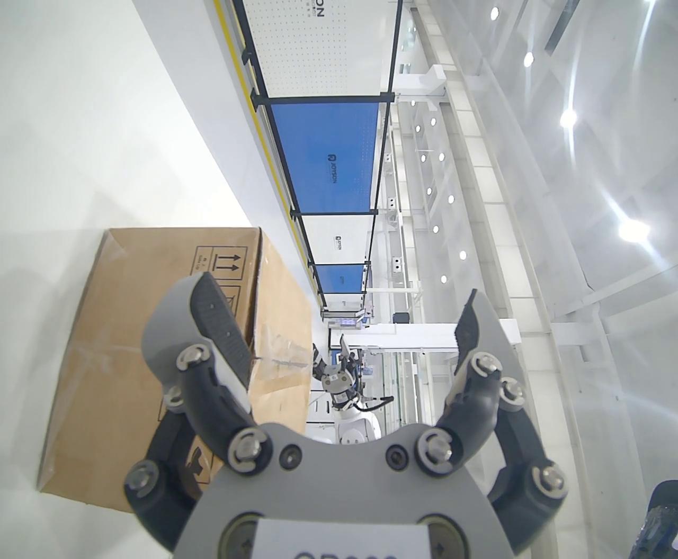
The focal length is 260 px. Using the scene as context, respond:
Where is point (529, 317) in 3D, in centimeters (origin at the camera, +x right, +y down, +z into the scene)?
(323.5, 67.5, 436.7)

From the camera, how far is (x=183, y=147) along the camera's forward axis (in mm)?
355

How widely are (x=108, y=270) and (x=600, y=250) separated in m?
4.976

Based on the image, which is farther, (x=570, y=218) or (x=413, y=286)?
(x=413, y=286)

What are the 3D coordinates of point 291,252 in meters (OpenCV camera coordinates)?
(-0.725, -0.371, 3.397)

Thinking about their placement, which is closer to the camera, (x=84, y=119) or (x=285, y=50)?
(x=84, y=119)

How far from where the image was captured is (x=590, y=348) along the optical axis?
3633 mm

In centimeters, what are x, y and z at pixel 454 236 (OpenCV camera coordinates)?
(255.2, -100.7, 592.9)

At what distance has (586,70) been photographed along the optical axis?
308.1cm

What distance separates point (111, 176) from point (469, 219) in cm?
630.5

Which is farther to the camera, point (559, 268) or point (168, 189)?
point (559, 268)

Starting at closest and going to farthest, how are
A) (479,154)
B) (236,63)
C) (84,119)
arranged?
(84,119) < (236,63) < (479,154)

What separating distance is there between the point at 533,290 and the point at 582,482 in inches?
123.15

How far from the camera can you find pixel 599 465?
10.758ft

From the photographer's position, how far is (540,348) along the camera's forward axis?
420.7 centimetres

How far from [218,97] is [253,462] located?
207.5cm

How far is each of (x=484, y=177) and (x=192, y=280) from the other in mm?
6273

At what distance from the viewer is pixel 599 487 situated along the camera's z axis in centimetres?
321.6

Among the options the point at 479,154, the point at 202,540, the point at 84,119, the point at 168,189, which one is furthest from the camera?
the point at 479,154

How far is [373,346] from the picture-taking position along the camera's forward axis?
20.204 feet

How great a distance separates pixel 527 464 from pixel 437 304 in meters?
6.670

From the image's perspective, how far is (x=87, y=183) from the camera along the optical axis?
0.222m

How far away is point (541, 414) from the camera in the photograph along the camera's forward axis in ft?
12.824
